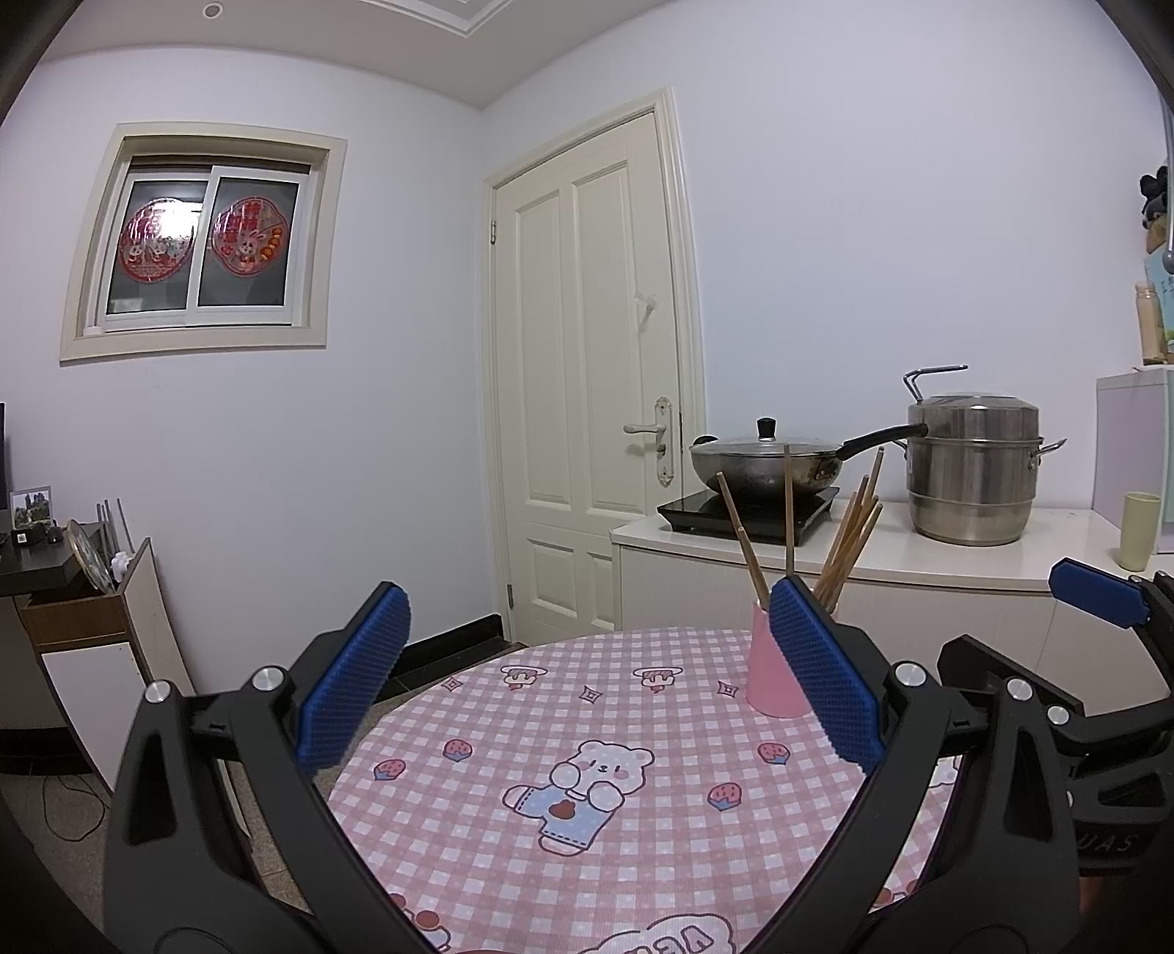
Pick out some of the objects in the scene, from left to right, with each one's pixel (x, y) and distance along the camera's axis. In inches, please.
- red round window decoration: [249, 234]; 45.1 in
- white door: [585, 343]; 57.8 in
- black induction cooker: [705, 513]; 30.0 in
- pink cup: [773, 690]; 13.9 in

